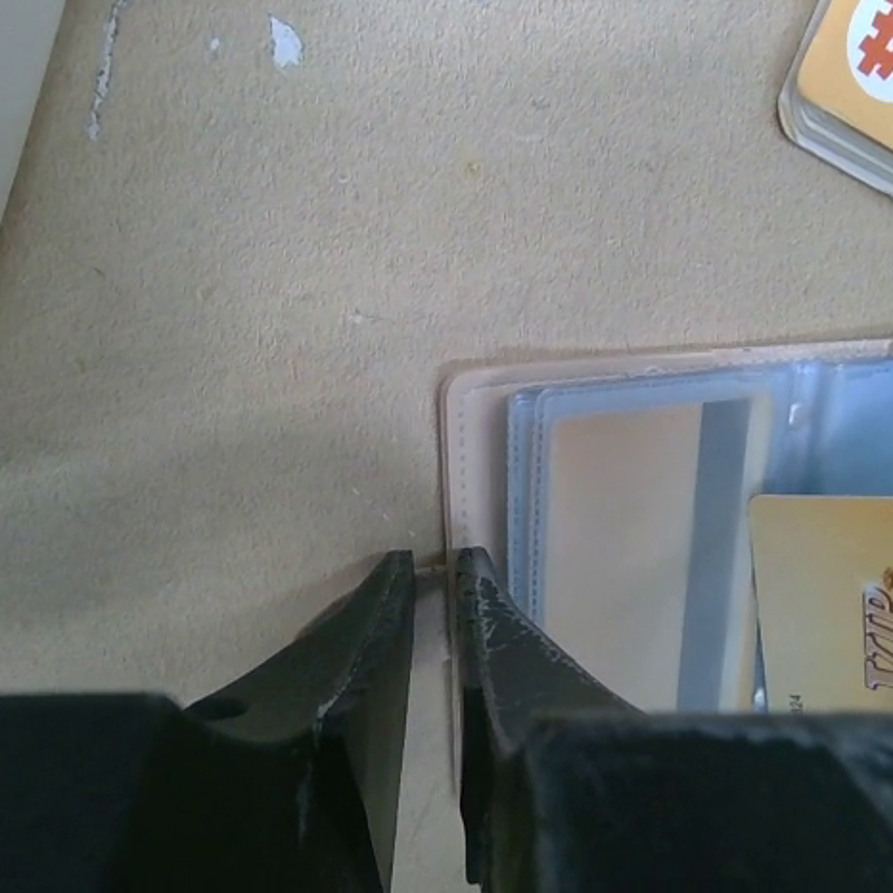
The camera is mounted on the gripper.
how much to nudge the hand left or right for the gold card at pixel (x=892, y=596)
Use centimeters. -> 9.8cm to the right
